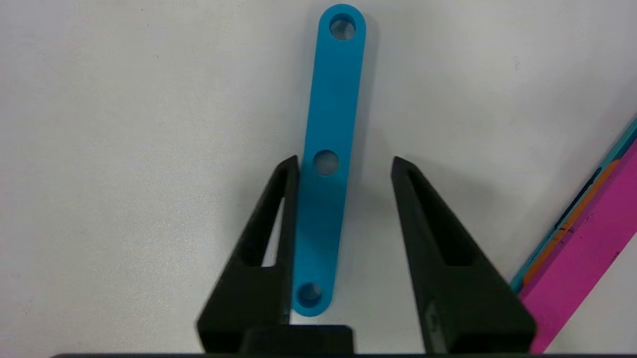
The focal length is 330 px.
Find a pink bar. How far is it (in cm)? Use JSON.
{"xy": [604, 227], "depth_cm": 12.4}
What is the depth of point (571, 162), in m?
0.14
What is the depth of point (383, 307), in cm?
13.5
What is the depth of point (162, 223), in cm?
13.1
